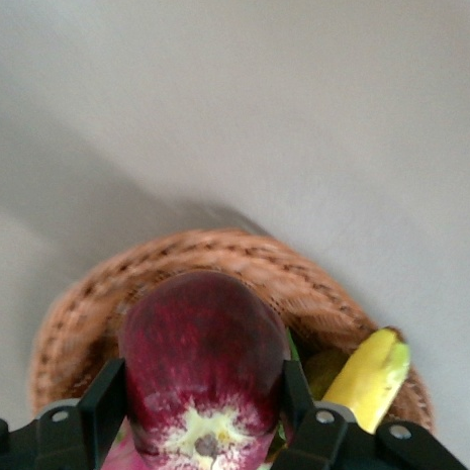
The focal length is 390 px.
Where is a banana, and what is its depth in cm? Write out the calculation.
Pixel: (367, 386)
Opposite edges: (348, 358), (398, 391)
Apparent size = sqrt((398 - 348)**2 + (391 - 358)**2) = 60 px
Actual size ~ 4.1 cm
Distance from the camera = focal length * actual size / apparent size = 390 * 4.1 / 60 = 26.6 cm
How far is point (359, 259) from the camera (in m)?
0.346
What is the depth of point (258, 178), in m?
0.315
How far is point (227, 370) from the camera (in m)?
0.132
